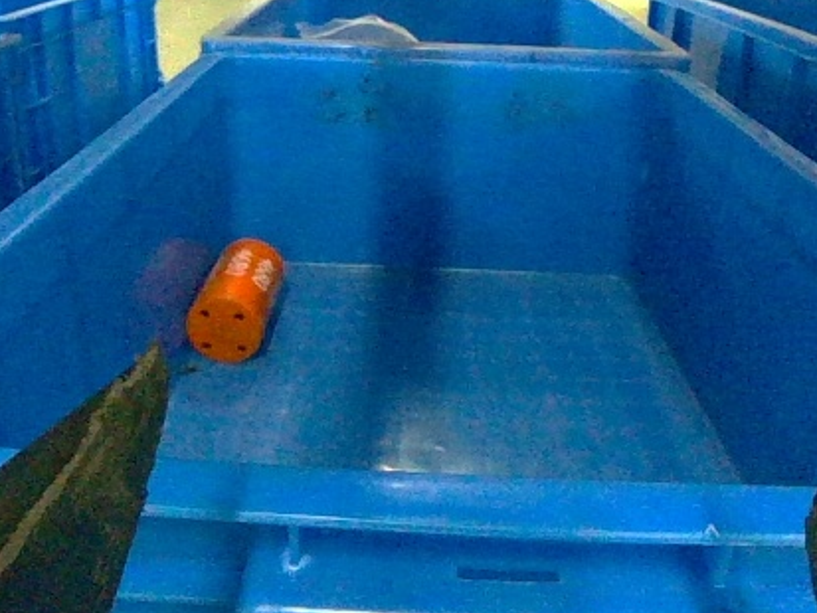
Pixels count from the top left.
### For my lab report, what is the width of the orange cap in centimetres? Leave out the unit.
4.1

### Find the depth of the big blue plastic crate at pixel (521, 430). Answer in centimetres. Leave out the unit.
42.9

